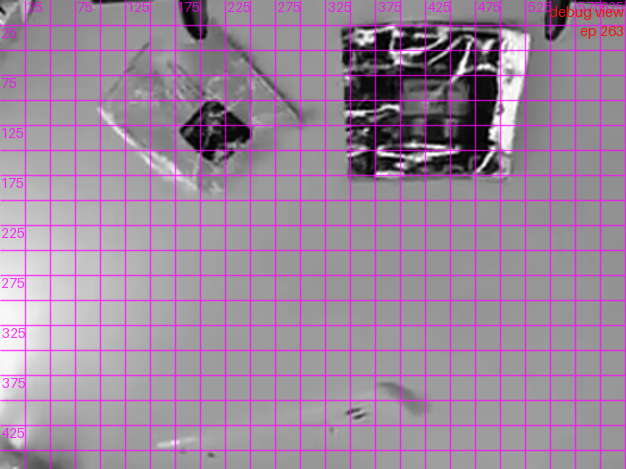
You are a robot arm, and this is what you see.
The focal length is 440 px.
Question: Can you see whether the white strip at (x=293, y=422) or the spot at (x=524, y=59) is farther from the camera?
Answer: The white strip at (x=293, y=422)

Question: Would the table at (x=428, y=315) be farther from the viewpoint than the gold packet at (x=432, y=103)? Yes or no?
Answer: Yes

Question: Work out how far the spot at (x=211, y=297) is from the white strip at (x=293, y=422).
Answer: 15.2 cm

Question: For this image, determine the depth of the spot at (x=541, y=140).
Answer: 15.0 cm

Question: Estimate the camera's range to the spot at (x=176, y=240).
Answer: 20.6 cm

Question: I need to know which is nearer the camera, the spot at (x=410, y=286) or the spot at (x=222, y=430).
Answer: The spot at (x=410, y=286)

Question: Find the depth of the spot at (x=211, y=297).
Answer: 23.1 cm

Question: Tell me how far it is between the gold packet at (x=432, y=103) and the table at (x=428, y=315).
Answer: 11.9 cm

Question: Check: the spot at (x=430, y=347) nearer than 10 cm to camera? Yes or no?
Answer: No

